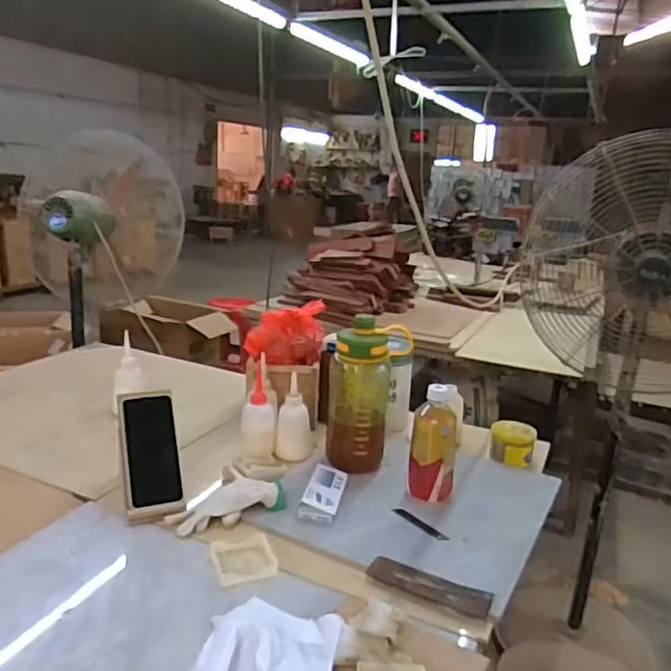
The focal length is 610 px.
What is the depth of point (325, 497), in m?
0.92
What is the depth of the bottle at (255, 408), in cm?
108.2
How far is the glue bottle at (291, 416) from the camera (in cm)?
108.8
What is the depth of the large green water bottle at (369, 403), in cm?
103.9
